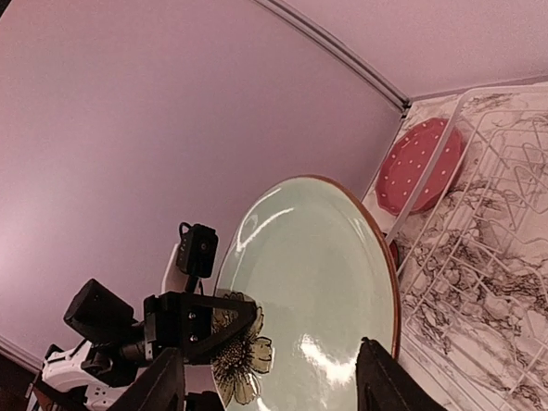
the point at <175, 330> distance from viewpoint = 27.1 centimeters.
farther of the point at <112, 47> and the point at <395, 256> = The point at <112, 47>.
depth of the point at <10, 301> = 55.6 centimeters.
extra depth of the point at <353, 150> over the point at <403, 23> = 24.6 centimeters.
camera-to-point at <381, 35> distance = 53.7 centimeters.
